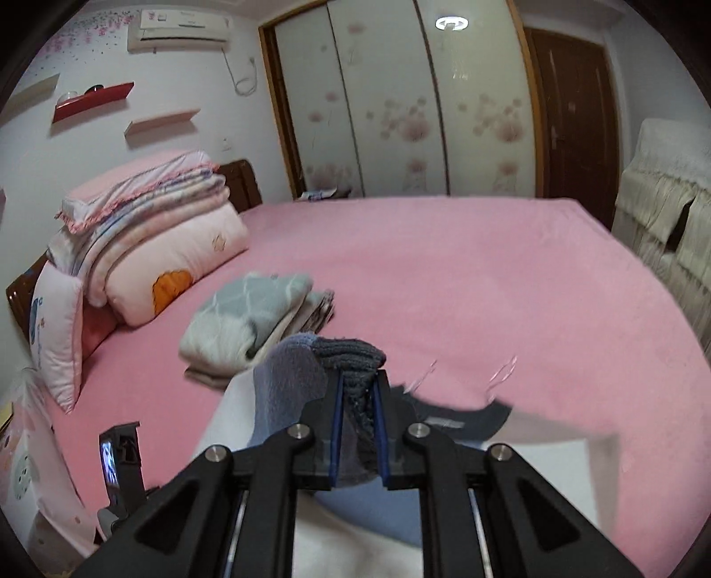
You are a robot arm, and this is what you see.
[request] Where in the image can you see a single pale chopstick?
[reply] I can't tell, because I don't see any single pale chopstick.
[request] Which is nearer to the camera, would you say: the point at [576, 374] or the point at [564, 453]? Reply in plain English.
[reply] The closer one is the point at [564, 453].
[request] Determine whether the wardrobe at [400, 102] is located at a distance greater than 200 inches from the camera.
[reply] no
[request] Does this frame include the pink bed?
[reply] yes
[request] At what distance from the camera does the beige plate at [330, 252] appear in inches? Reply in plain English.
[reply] I can't find the beige plate in this picture.
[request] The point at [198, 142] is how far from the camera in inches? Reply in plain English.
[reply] Estimated at 53.0 inches.
